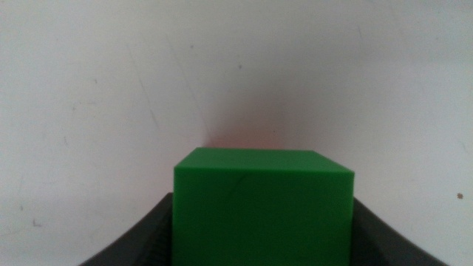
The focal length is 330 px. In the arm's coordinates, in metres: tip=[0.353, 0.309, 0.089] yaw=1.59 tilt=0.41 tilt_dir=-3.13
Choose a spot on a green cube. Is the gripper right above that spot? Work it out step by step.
Green cube: pixel (261, 203)
Spot straight below the gripper: (255, 221)
Offset right in the picture: about 0.000 m
Offset up in the picture: about 0.009 m
Picture right, in the arm's axes = (cos(yaw), sin(yaw)) = (cos(1.59), sin(1.59)) = (-0.019, 1.000)
Picture up, in the arm's axes = (-sin(yaw), cos(yaw)) = (-1.000, -0.019)
Move = offset right * picture right + offset up * picture up = 0.000 * (-0.019, 1.000) + 0.009 * (-1.000, -0.019) = (-0.009, 0.000) m
New position = tip + move = (0.353, 0.309) + (-0.009, 0.000) = (0.344, 0.309) m
Length of the move = sqrt((-0.009)^2 + 0.000^2) = 0.009 m
Lined up (within 0.02 m)? 0.009 < 0.02, so yes
